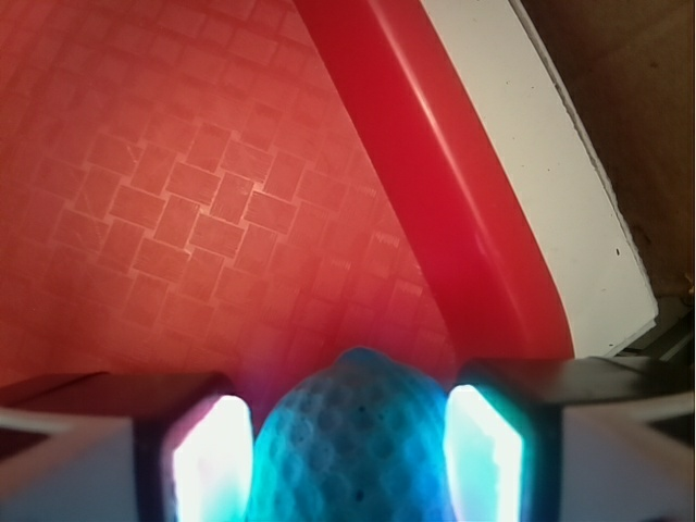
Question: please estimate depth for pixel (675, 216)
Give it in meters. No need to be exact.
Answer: Roughly 0.09m from the viewpoint.

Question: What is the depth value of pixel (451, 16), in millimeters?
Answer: The depth is 90mm.

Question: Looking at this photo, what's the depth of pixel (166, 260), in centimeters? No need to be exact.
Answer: It's 7cm away.

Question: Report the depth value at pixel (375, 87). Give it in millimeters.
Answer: It's roughly 69mm from the lens.

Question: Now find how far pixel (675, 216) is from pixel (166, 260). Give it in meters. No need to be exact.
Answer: Best guess: 0.13m.

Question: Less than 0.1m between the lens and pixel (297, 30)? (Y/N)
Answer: Y

